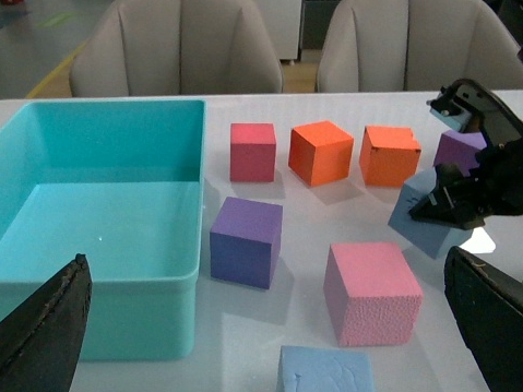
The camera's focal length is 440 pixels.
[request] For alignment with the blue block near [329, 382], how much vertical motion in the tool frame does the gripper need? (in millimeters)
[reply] 191 down
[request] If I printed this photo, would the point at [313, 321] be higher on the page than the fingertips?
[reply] no
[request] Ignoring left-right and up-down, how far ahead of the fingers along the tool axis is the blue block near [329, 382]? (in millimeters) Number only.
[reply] 90
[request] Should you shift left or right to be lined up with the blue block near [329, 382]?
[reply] right
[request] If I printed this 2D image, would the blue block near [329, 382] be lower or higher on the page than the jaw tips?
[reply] lower
